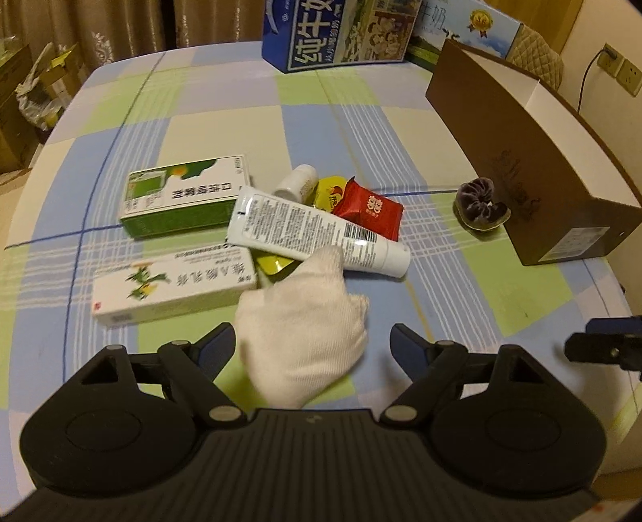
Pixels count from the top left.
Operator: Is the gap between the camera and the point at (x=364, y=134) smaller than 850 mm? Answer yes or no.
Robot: Yes.
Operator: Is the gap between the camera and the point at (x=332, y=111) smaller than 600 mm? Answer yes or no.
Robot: Yes.
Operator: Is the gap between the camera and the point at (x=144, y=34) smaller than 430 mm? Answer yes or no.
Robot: No.
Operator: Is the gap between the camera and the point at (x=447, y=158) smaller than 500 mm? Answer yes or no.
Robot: Yes.
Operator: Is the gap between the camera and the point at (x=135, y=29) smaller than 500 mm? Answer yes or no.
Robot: No.
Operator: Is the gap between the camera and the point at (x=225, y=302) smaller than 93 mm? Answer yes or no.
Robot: No.
